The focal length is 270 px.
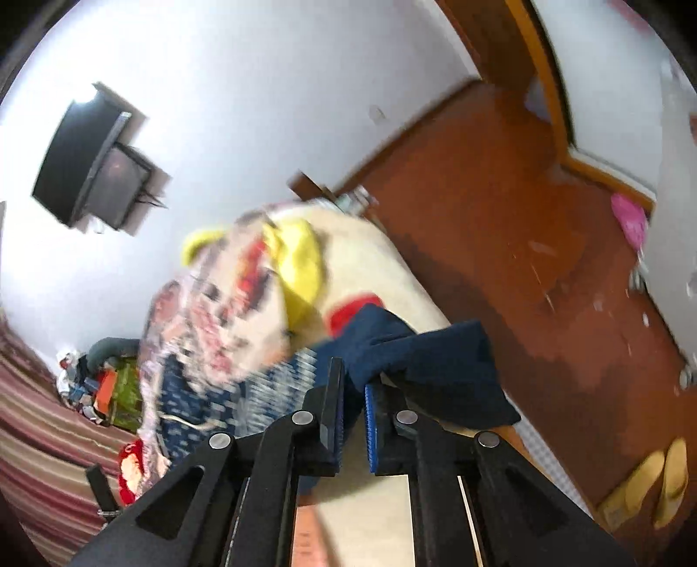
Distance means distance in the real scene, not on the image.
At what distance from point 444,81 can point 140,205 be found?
2.015 meters

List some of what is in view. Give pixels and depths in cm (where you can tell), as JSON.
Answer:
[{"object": "navy sleeve", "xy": [436, 362]}, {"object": "dark screen", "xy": [87, 162]}, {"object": "red-brown wooden floor", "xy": [501, 196], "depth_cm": 87.7}]

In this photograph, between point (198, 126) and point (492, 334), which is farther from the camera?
point (198, 126)

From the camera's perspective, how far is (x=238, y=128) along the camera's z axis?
1.086m

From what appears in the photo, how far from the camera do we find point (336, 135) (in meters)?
1.320

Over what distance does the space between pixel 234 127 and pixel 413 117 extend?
3.543ft

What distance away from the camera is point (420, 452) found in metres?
0.061

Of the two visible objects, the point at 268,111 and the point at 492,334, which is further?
the point at 268,111

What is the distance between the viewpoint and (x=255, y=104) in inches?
41.05

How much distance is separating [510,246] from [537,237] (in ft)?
0.346

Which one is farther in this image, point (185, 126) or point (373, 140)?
point (373, 140)

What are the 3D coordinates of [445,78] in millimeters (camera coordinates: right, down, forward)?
(633, -1448, 1276)

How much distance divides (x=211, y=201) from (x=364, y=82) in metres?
1.089

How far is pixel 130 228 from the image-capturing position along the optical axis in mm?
1088

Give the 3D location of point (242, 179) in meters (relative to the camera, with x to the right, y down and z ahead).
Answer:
(-0.584, -0.622, 1.260)

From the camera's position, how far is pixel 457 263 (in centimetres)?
88.6

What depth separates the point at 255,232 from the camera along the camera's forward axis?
1.716 feet

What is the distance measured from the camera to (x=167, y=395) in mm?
384
